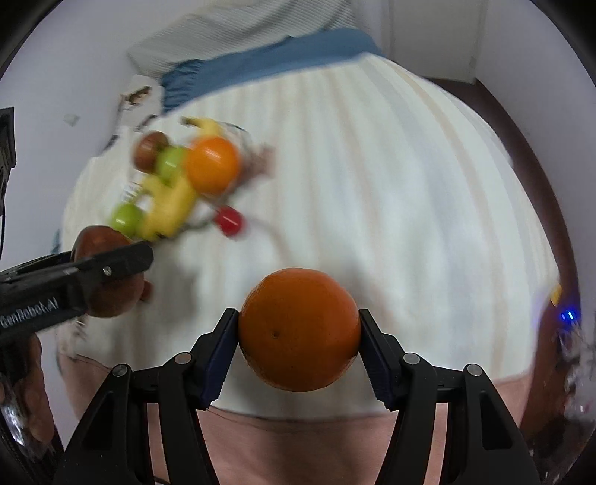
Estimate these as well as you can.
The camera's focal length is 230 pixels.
How far does the spot at <155, 123> sit from the spot at <341, 97>? Answer in centimetres. -> 35.7
Point to an orange. -> <299, 328>
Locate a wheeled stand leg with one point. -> Wheeled stand leg not found
